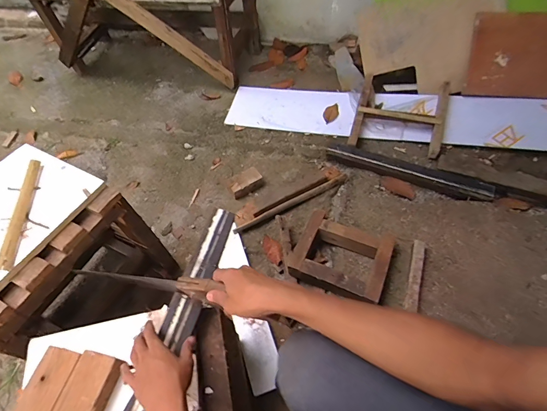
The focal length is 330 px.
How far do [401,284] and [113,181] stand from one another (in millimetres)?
1075

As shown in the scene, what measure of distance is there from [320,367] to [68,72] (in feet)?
6.161

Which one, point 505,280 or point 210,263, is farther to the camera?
point 505,280

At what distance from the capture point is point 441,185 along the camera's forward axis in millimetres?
1071

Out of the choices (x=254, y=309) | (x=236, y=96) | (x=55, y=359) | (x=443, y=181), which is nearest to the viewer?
(x=254, y=309)

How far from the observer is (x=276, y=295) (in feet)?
1.302

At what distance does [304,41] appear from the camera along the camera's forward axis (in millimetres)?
1659

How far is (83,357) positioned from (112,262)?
1.922 feet

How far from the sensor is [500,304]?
2.786 ft

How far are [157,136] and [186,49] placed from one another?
14.40 inches

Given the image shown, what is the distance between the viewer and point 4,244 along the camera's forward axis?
0.605m

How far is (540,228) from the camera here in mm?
951

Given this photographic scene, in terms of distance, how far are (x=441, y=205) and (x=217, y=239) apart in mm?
774

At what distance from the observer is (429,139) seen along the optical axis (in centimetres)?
117.2

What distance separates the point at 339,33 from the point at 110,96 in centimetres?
112.6

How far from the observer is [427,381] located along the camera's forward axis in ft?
1.102

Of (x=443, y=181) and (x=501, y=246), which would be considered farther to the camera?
(x=443, y=181)

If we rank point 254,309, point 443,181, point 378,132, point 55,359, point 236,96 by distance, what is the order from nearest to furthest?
1. point 254,309
2. point 55,359
3. point 443,181
4. point 378,132
5. point 236,96

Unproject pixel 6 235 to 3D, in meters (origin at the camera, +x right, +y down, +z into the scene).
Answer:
(-0.510, 0.057, 0.625)

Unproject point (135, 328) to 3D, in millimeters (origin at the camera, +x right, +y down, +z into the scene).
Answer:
(-243, 217, 577)

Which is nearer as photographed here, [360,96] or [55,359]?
[55,359]

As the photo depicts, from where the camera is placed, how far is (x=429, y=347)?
33.8 centimetres

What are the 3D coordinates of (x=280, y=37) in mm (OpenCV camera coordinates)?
(36, -867, 1693)
